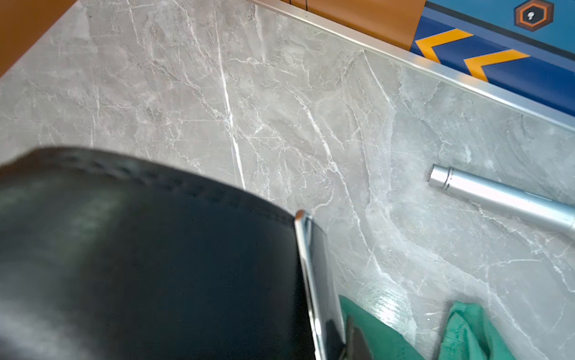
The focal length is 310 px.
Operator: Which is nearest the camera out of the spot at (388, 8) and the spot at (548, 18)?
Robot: The spot at (548, 18), by the look of it.
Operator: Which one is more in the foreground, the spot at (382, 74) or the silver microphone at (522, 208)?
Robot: It looks like the silver microphone at (522, 208) is nearer.
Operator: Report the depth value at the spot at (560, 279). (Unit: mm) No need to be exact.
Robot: The spot at (560, 279) sits about 359 mm away.
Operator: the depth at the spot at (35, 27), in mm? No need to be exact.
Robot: Roughly 597 mm from the viewpoint.
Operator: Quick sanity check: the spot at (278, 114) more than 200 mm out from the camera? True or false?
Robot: True
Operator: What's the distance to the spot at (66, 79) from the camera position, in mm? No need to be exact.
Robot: The spot at (66, 79) sits about 550 mm away.
